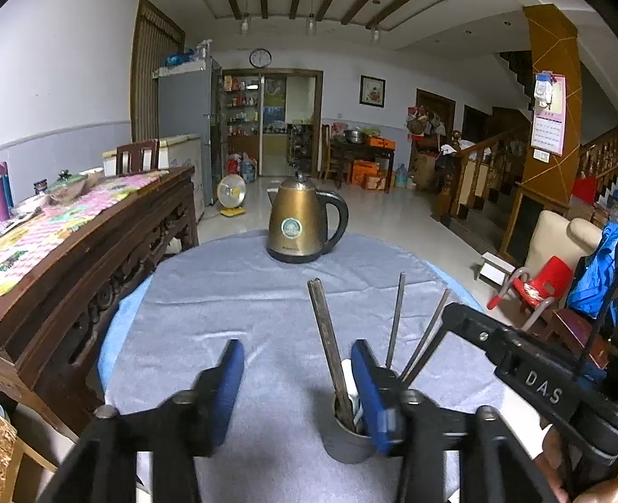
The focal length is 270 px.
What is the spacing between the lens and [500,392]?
1.168 ft

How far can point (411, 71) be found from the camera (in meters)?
4.021

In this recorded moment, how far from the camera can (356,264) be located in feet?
2.436

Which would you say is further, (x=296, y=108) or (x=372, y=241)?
(x=296, y=108)

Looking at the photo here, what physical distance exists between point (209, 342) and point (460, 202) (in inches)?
135.79

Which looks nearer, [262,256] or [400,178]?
[262,256]

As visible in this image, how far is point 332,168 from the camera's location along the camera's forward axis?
181.56 inches

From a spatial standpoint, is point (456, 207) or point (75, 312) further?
point (456, 207)

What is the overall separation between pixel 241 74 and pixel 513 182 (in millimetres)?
4555

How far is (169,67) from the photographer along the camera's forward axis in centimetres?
220.2

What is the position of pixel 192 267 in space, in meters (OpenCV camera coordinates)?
(-0.309, 0.038, 0.666)

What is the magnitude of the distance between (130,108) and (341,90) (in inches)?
139.65

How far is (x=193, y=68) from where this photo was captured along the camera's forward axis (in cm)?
226.5

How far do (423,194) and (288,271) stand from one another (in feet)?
14.900

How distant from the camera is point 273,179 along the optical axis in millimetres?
4565

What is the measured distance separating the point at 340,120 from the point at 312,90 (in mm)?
779

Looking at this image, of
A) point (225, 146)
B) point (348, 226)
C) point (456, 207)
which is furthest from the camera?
point (225, 146)

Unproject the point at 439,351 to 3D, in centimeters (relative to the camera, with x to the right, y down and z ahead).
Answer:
(26.1, 18.9, 45.7)

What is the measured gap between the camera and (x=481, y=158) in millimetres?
2797

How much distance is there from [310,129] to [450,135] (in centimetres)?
289.8

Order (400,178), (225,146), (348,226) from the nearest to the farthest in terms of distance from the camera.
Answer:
(348,226) → (225,146) → (400,178)

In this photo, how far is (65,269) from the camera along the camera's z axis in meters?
0.303

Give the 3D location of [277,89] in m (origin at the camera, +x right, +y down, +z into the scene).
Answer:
(-0.529, -3.009, 4.296)
